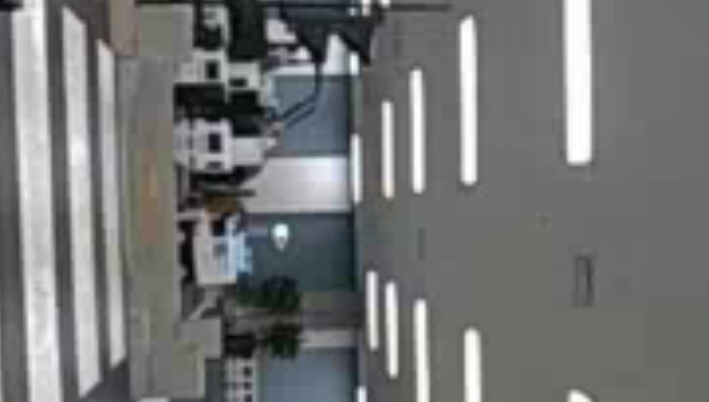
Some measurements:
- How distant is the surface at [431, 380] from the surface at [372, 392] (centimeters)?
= 524.6
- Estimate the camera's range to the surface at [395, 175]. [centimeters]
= 1104.6
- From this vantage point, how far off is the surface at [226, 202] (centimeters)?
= 1031.2
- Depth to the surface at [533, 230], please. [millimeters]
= 5201
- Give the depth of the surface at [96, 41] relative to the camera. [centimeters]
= 594.6
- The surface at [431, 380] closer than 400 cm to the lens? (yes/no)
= No
